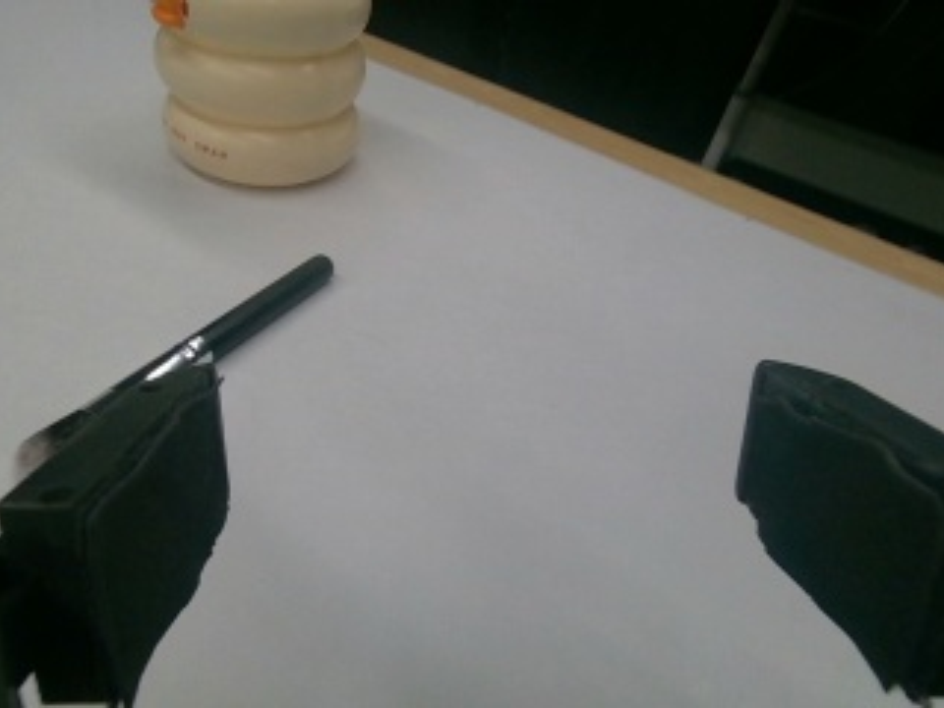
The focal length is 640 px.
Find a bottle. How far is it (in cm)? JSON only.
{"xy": [261, 60], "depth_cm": 28.7}
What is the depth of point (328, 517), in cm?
19.6
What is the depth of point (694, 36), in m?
1.445
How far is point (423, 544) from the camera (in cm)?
19.4
